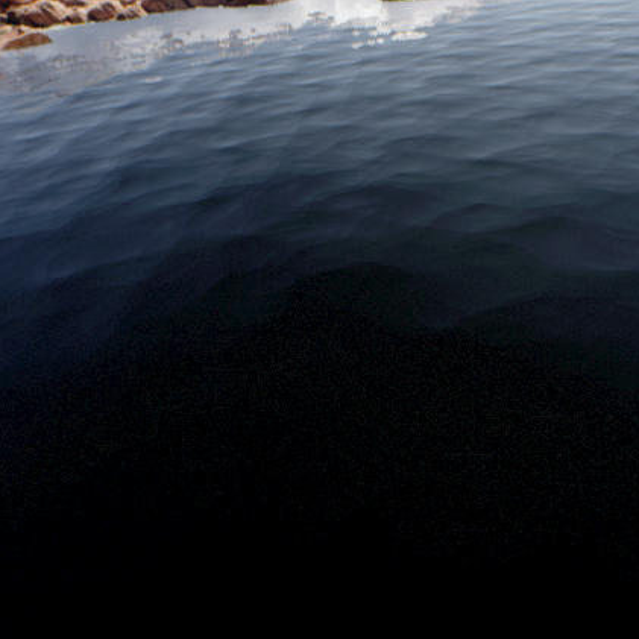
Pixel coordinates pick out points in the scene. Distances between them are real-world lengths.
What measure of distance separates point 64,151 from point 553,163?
3876cm

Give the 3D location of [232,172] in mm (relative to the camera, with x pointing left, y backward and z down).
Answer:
(6184, -36670, -10538)

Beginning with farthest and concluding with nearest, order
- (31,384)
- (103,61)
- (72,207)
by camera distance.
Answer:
1. (103,61)
2. (72,207)
3. (31,384)

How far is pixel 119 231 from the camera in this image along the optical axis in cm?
3039

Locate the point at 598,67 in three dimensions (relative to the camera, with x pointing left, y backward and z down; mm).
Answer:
(-29735, -52886, -26532)

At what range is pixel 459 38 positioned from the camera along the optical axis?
70467 millimetres

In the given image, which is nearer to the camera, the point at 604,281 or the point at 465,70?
the point at 604,281

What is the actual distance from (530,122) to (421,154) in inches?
442

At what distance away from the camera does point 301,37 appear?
80.2 m

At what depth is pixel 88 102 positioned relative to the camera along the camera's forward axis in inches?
2221

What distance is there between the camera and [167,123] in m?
47.7

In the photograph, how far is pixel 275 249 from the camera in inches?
1064

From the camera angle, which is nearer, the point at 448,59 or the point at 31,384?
the point at 31,384

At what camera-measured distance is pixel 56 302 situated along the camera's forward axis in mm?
24551

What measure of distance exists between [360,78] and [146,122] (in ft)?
78.0

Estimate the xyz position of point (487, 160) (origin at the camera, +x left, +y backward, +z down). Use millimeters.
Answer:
(-11924, -34823, -11097)

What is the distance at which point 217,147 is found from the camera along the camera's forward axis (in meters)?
41.1

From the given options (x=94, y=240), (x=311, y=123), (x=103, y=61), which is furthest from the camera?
(x=103, y=61)

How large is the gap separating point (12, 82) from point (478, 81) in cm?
5833

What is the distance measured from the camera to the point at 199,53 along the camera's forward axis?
245 feet

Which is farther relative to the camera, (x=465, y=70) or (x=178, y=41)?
(x=178, y=41)

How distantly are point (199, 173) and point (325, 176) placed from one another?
9.47 meters

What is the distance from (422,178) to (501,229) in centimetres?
838
